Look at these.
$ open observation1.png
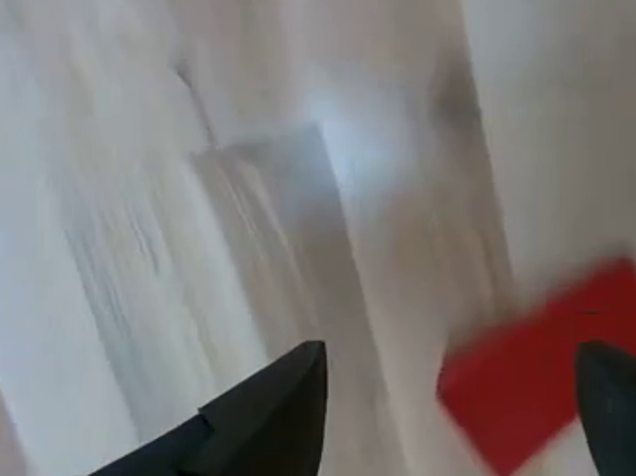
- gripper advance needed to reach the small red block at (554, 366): 0.04 m.
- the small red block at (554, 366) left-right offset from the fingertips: Right by 0.03 m.
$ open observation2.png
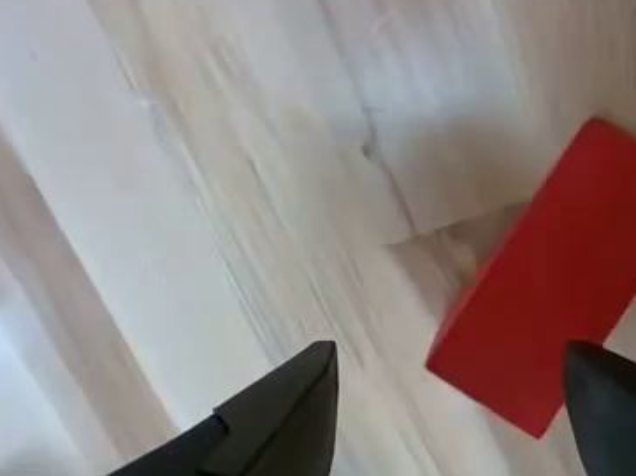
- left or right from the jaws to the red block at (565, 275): Right.
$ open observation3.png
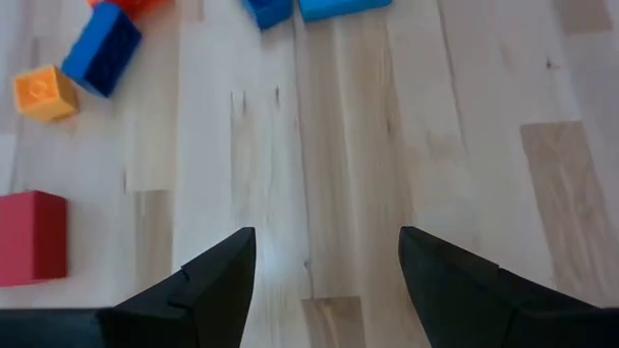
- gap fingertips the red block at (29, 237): 0.21 m.
